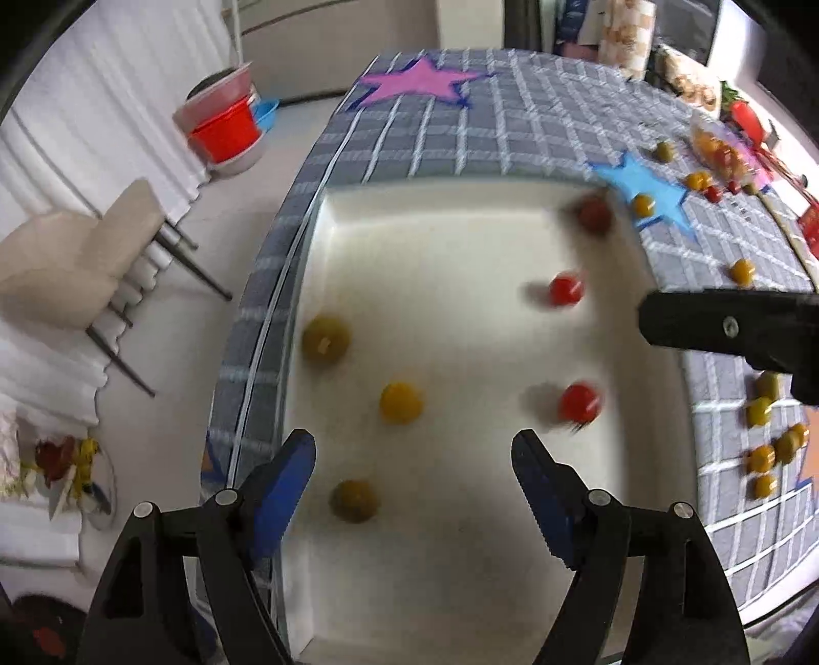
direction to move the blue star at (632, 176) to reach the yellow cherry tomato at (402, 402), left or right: left
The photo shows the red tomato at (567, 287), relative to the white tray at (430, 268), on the right.
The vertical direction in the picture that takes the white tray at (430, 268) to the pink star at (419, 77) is up.
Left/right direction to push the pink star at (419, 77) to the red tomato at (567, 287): right.
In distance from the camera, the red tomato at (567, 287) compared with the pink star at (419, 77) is closer.
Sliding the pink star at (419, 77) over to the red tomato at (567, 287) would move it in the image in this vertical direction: down.
